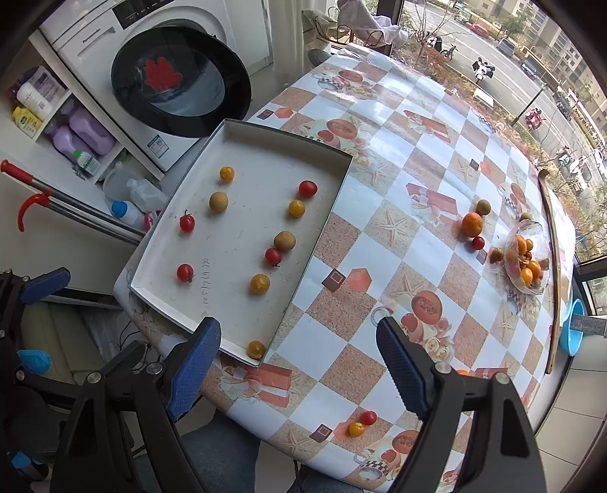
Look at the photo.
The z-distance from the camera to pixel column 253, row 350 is 25.6cm.
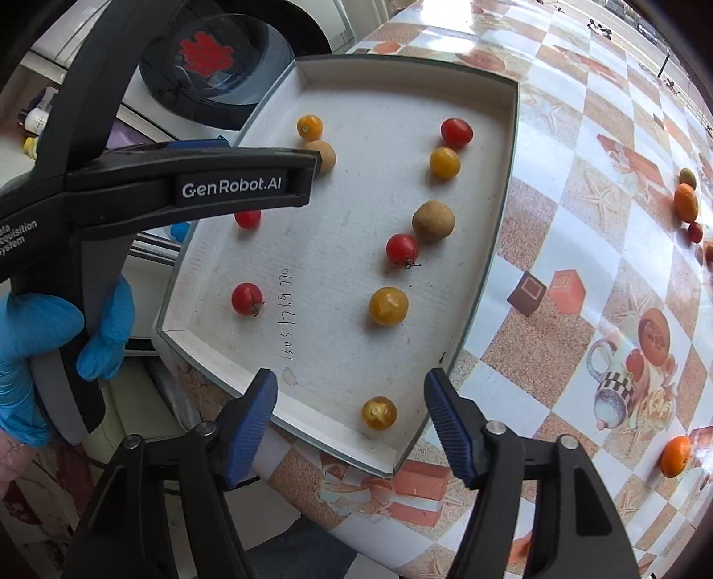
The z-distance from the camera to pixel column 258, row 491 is 78.1cm.
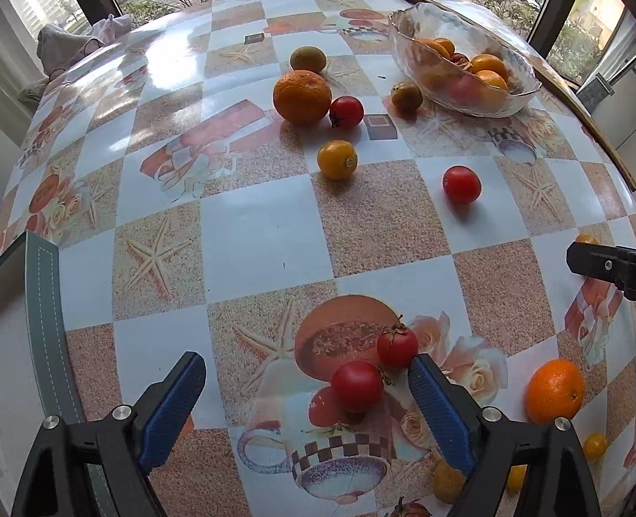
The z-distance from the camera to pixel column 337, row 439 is 11.3cm.
